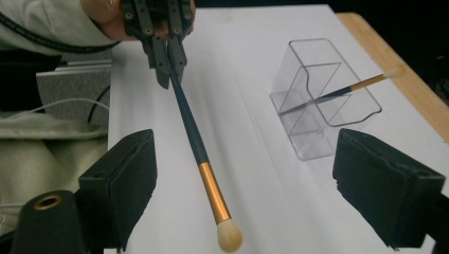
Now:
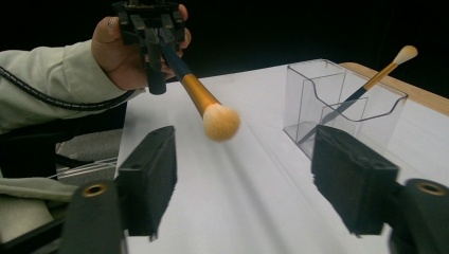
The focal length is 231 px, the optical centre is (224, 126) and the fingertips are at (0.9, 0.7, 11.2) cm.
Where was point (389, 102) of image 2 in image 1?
[365, 109]
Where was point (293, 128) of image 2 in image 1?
[280, 96]
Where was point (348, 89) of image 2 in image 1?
[336, 81]
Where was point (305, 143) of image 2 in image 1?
[287, 115]
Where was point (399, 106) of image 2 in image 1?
[371, 118]
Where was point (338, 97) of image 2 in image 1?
[323, 86]
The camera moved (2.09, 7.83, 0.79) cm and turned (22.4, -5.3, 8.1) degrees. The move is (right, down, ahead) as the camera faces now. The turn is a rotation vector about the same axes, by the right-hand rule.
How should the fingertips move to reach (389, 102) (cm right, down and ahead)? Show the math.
In image 1: (365, 109)
Lens distortion: small
With the camera's turn undone = (365, 109) rotated by (-22.4, 5.3, -8.1) degrees = (404, 179)
Shift in y = 179 − 102 = 77 px
Pixels from centre = 179 − 126 = 53 px
Depth = (focal length × move down − pixels from centre × move ahead) / shift = (231 × 7.83 − 53 × 0.79) / 77 = (1808.73 − 41.87) / 77 = 1766.86 / 77 = 22.9 cm
Right of the camera ≈ 16.5 cm
Down from the camera ≈ -2.5 cm
Offset = (right, down, depth) − fingertips = (16.5, -2.5, 22.9) − (0.9, 0.7, 11.2) = (15.6, -3.2, 11.7) cm
If I closed now, would that point be between the fingertips? no
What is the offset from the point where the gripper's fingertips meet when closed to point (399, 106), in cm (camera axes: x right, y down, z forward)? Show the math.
In image 1: (371, 118)
Lens distortion: small
With the camera's turn undone = (371, 118) rotated by (-22.4, 5.3, -8.1) degrees = (415, 189)
Shift in y = 189 − 106 = 83 px
Pixels from centre = 189 − 126 = 63 px
Depth = (focal length × move down − pixels from centre × move ahead) / shift = (231 × 7.83 − 63 × 0.79) / 83 = (1808.73 − 49.77) / 83 = 1758.96 / 83 = 21.2 cm
Right of the camera ≈ 16.3 cm
Down from the camera ≈ -1.9 cm
Offset = (right, down, depth) − fingertips = (16.3, -1.9, 21.2) − (0.9, 0.7, 11.2) = (15.4, -2.6, 10.0) cm
If I closed now, would that point be between the fingertips? no
